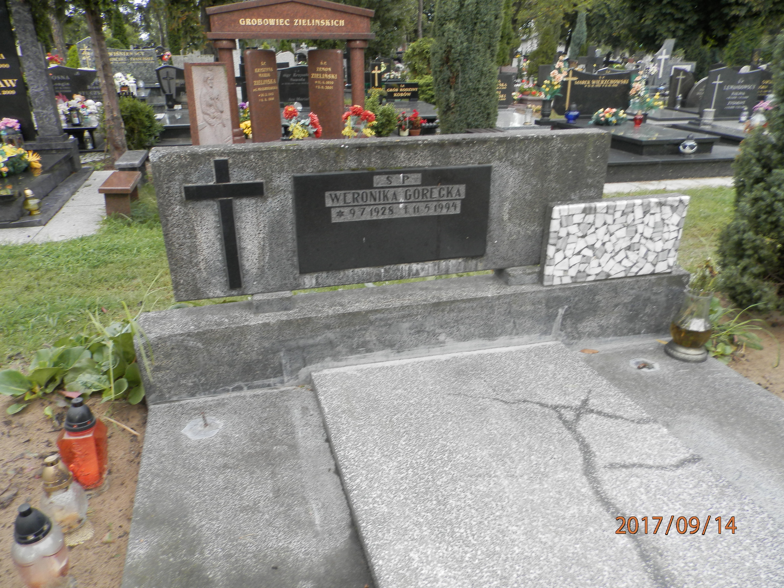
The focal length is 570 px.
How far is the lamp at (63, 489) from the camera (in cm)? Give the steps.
Edge pixels: (44, 461), (86, 519)
Physical size ≈ 17.6 cm
Apparent size = √((86 − 44)² + (519 − 461)²) = 72 px
Distance from the camera = focal length × physical size / apparent size = 570 × 17.6 / 72 = 139.3 cm
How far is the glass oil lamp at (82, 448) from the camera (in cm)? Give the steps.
Edge pixels: (81, 397), (84, 487)
Physical size ≈ 24.2 cm
Apparent size = √((84 − 81)² + (487 − 397)²) = 90 px
Distance from the camera = focal length × physical size / apparent size = 570 × 24.2 / 90 = 153.3 cm
